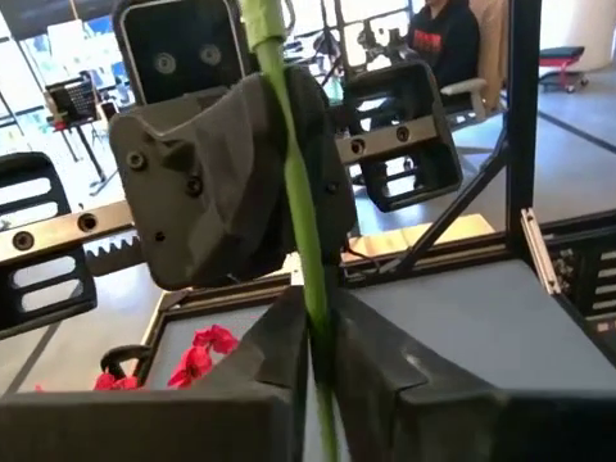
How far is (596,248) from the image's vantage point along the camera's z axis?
2.715 ft

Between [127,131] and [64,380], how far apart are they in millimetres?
2239

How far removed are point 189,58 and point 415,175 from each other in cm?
10.2

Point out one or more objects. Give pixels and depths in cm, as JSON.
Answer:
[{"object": "green stem", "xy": [309, 302], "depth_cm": 9.4}]

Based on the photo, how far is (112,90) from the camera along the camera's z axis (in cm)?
374.5

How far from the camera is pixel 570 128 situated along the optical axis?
11.162 ft

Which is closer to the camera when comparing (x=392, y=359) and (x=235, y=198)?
(x=392, y=359)

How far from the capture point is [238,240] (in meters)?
0.112

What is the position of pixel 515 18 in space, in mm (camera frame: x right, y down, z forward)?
(294, -303, 613)

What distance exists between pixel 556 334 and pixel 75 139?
182.98 inches

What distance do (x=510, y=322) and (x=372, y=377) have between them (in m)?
0.712

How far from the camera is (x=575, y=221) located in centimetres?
86.7

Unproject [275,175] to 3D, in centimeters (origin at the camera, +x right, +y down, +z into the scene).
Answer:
(-0.7, -1.2, 9.2)

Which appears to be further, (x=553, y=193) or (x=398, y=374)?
(x=553, y=193)

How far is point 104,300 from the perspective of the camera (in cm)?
245.3

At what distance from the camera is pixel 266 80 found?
0.281 feet

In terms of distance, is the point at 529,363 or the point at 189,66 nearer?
the point at 189,66

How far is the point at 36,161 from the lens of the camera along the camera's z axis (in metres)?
0.132
